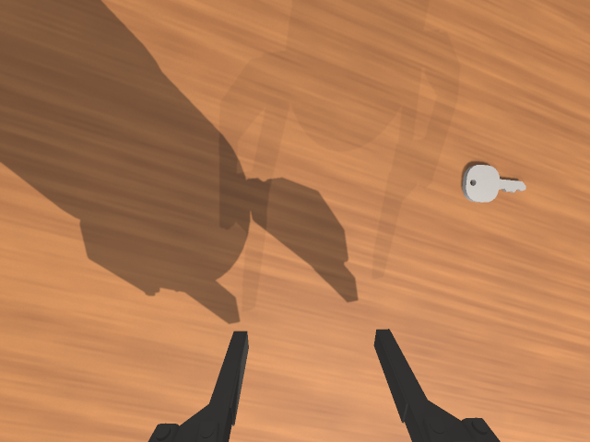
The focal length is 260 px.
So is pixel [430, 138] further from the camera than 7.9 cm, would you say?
Yep.
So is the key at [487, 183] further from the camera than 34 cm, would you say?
Nope.
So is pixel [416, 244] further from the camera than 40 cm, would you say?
Nope.
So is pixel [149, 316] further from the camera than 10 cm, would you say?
Yep.
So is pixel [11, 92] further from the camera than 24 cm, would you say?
Nope.
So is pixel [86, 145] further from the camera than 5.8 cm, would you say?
Yep.
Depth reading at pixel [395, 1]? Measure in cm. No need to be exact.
15 cm.
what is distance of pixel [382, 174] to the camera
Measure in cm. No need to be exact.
15 cm.
